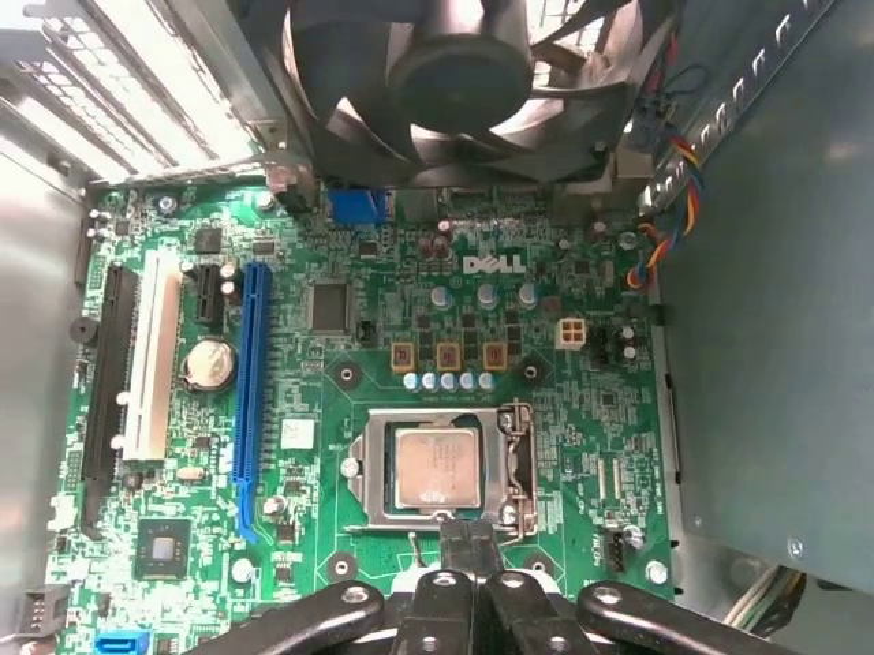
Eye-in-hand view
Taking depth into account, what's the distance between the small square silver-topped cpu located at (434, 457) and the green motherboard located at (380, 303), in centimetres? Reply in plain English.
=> As the crow flies, the small square silver-topped cpu located at (434, 457) to the green motherboard located at (380, 303) is 6.5 cm.
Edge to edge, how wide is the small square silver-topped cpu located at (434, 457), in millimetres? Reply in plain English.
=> To fit around the small square silver-topped cpu located at (434, 457), the fingers should spread 31 mm.
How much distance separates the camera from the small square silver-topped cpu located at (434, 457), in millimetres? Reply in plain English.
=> The small square silver-topped cpu located at (434, 457) sits 198 mm from the camera.
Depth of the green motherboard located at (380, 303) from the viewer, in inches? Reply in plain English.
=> Relative to the camera, the green motherboard located at (380, 303) sits at a depth of 8.6 in.
